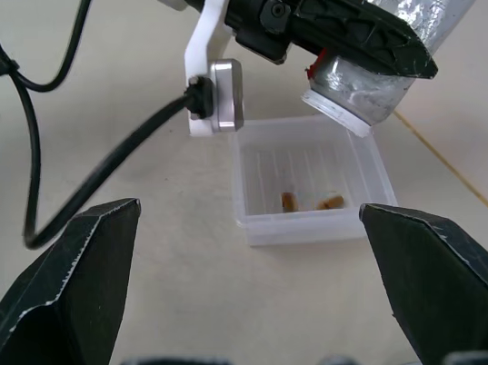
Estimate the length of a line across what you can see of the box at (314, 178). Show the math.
Actual span ≈ 11.5 cm
Opposite edges: (232, 185), (387, 173)
Span in pixels = √((387 − 232)² + (185 − 173)²) = 155 px
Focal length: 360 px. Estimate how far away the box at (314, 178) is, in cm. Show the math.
Depth = focal length × actual span ÷ span in pixels = 360 × 11.5 ÷ 155 = 26.7 cm
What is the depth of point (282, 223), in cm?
24.3
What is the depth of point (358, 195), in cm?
26.4
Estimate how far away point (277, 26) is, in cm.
17.0
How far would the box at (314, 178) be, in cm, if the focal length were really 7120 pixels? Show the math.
Depth = focal length × actual span ÷ span in pixels = 7120 × 11.5 ÷ 155 = 528.3 cm
